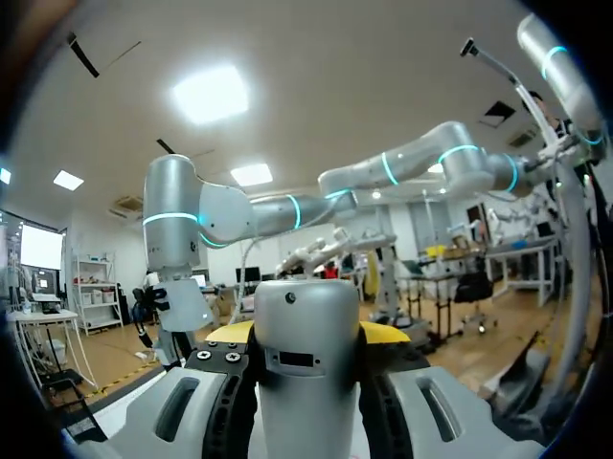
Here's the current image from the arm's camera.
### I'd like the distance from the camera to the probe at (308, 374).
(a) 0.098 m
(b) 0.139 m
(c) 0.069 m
(c) 0.069 m

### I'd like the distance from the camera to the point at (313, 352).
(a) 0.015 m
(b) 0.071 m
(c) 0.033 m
(b) 0.071 m

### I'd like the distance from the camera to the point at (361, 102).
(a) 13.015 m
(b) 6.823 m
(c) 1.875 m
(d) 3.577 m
(c) 1.875 m

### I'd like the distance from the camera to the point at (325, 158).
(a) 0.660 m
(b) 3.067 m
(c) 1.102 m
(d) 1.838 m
(b) 3.067 m

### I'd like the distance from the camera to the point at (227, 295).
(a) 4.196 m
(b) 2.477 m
(a) 4.196 m

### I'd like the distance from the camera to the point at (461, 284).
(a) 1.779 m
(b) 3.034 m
(a) 1.779 m

